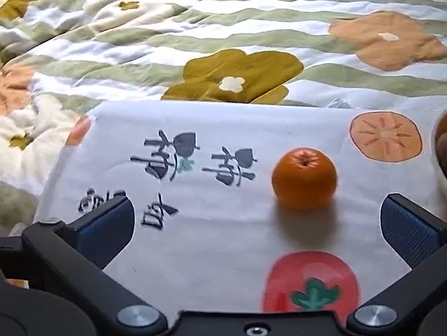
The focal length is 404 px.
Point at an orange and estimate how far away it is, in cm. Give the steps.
Position in the image: (304, 178)
Endpoints: (270, 180), (337, 180)
Span in pixels = 337 - 270 = 67 px
Physical span ~ 5.9 cm
Depth = focal length * physical span / span in pixels = 404 * 5.9 / 67 = 35.6 cm
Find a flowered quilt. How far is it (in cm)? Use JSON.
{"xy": [211, 37], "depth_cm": 98.4}
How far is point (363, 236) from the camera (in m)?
0.33
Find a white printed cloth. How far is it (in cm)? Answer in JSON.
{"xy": [211, 145], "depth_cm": 42.6}
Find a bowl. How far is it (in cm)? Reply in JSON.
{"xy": [445, 188], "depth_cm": 33.0}
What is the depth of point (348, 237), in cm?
33.5
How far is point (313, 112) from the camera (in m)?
0.47
